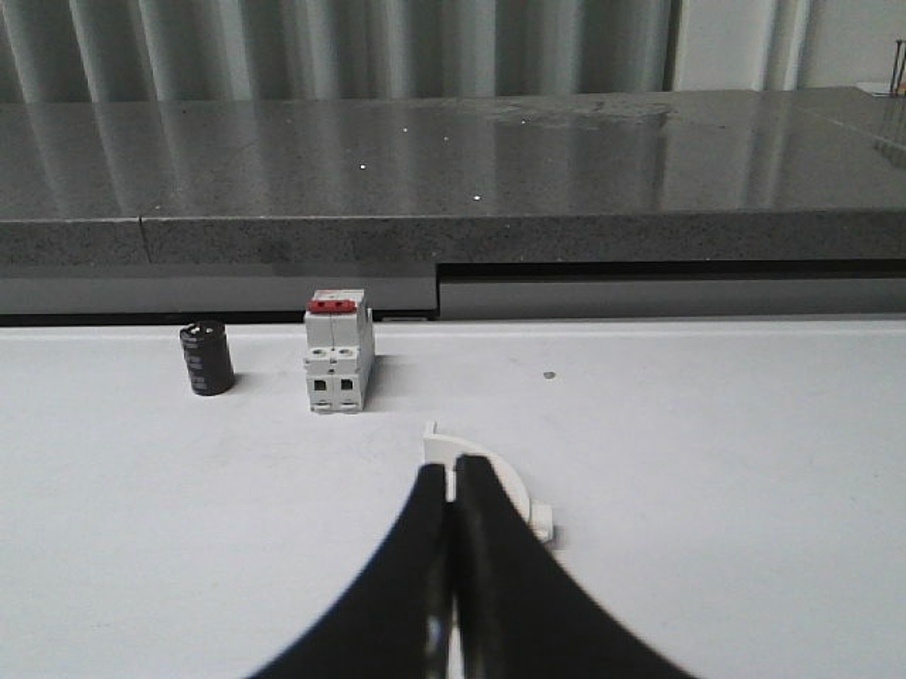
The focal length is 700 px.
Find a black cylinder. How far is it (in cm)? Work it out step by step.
Location: (205, 350)
Edge pixels: (199, 321), (214, 393)
Apparent size = √((214 − 199)² + (393 − 321)²) = 74 px
Physical size ≈ 5.2 cm
Distance = focal length × physical size ÷ apparent size = 700 × 5.2 ÷ 74 = 49.2 cm
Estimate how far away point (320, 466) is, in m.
0.42
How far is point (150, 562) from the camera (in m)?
0.36
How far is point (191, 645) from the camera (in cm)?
31.1
